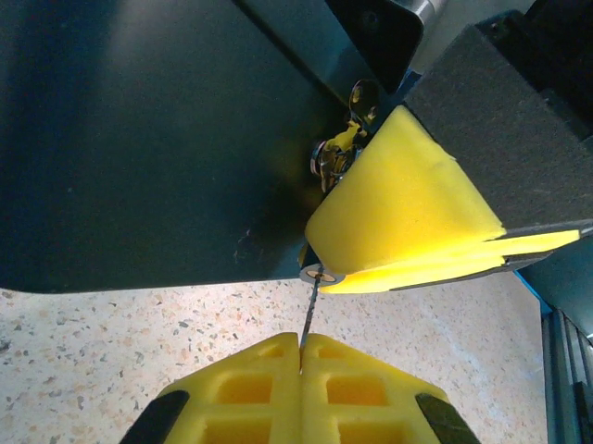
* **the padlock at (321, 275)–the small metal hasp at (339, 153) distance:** 3.4 centimeters.
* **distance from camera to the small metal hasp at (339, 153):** 10.0 centimeters.
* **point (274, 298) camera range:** 23.1 centimeters.
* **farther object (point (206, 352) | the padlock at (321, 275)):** Point (206, 352).
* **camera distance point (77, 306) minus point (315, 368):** 8.3 centimeters.
